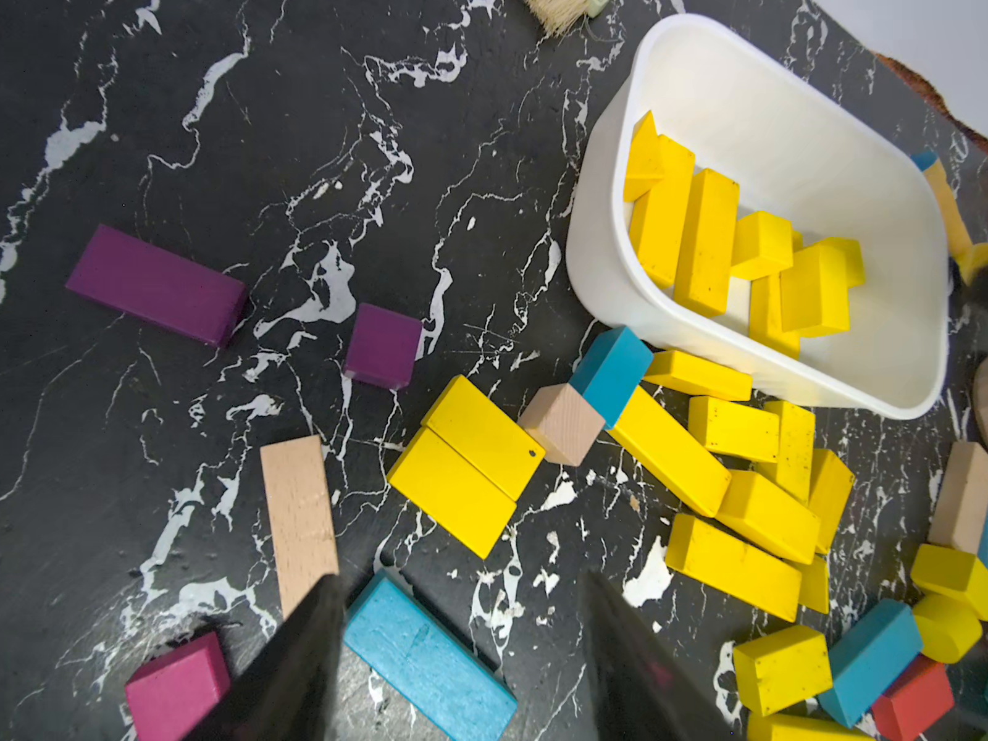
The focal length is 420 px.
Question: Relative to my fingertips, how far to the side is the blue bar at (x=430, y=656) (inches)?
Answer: left: 0.6

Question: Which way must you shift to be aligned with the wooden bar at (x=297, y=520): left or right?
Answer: left

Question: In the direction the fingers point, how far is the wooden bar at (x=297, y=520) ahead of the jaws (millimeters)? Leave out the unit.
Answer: 68

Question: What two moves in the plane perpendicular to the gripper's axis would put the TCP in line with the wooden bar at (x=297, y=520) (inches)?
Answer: left: 2.8, down: 2.0

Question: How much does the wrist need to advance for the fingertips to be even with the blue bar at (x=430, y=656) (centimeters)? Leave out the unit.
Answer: 4.9

